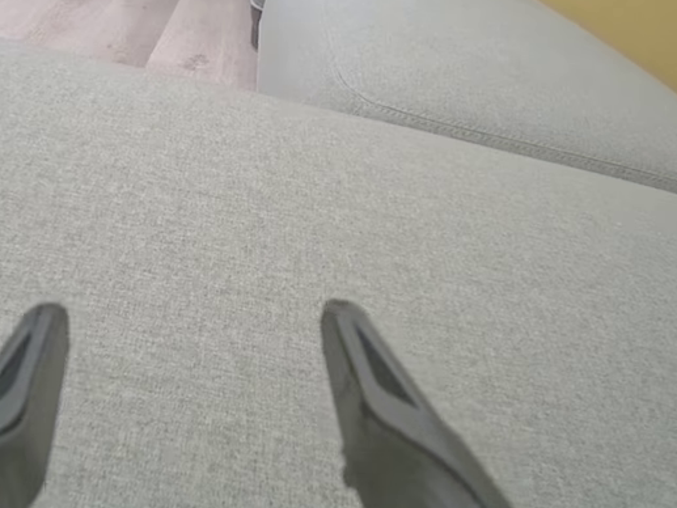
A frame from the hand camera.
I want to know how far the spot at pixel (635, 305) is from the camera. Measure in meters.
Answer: 0.337
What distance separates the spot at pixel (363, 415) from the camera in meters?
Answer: 0.086
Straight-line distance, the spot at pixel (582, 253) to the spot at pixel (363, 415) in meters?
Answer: 0.306
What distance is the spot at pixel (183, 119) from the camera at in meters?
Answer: 0.369
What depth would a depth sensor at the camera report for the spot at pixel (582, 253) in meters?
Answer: 0.367
